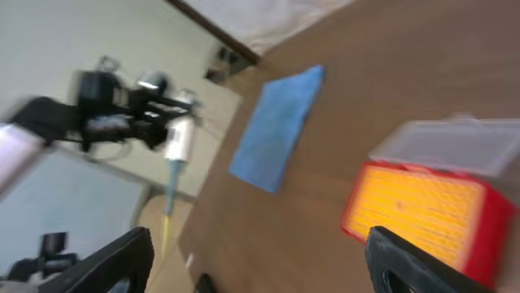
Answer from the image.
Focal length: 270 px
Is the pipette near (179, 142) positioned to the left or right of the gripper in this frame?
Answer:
Left.
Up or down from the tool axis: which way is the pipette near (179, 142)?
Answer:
Down.
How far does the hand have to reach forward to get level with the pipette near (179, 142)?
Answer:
31.9 centimetres.
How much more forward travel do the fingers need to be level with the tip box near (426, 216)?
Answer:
11.0 centimetres.
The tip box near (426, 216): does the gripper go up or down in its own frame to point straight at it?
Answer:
Down.
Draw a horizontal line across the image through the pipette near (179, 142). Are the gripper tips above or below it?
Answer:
Below.
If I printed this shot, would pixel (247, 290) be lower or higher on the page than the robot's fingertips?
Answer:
Lower.
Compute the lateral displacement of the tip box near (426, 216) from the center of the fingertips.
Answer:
Right: 14.6 centimetres.
